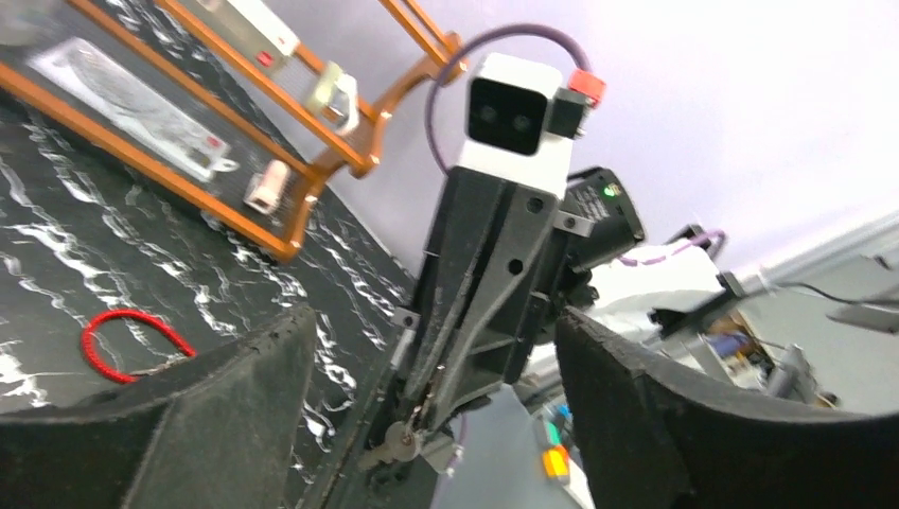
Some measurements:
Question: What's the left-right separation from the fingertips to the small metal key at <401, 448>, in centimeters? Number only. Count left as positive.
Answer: 1.3

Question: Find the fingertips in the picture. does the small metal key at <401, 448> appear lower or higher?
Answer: lower

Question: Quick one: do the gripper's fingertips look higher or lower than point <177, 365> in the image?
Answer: higher

